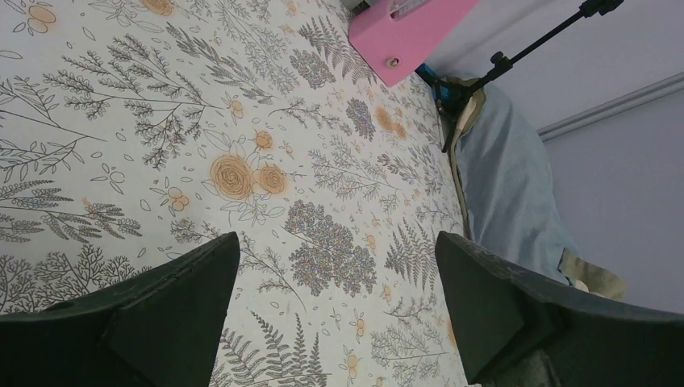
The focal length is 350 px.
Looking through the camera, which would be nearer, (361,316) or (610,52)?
(361,316)

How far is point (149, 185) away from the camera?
0.769 feet

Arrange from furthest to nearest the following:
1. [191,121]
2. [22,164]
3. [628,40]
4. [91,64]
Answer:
1. [628,40]
2. [191,121]
3. [91,64]
4. [22,164]

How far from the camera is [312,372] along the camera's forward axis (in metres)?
0.283

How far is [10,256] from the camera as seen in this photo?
17.3cm

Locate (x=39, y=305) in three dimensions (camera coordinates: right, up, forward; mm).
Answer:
(-155, -56, 175)

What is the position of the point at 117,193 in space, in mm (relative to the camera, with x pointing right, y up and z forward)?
(-144, 3, 218)

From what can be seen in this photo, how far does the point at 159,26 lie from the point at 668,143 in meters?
0.948

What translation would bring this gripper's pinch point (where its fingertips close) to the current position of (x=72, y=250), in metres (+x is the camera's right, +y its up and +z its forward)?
(-0.150, -0.011, 0.043)

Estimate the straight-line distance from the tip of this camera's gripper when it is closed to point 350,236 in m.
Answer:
0.224

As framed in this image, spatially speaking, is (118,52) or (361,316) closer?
(118,52)

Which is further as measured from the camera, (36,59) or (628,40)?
(628,40)

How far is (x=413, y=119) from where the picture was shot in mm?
587

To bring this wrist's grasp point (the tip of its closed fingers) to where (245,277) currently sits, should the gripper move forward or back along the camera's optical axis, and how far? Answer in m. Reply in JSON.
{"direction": "forward", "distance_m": 0.116}

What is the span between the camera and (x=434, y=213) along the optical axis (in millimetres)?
536

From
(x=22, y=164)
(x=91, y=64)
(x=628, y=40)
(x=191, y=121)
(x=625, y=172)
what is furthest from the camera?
(x=625, y=172)

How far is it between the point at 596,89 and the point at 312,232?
30.73 inches

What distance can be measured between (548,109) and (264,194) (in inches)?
30.99

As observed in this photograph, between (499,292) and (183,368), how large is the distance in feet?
0.294

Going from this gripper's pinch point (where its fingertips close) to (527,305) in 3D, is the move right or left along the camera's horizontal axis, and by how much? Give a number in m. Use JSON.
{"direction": "right", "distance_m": 0.044}

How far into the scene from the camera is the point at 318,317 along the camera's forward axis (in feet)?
1.002

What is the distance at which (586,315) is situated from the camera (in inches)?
2.37

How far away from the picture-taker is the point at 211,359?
118 mm

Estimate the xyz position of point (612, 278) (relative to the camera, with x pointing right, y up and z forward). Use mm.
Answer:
(464, -140, 592)

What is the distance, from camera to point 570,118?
85.2cm

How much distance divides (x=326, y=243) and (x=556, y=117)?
78.3cm

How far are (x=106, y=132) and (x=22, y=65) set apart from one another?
2.10 inches
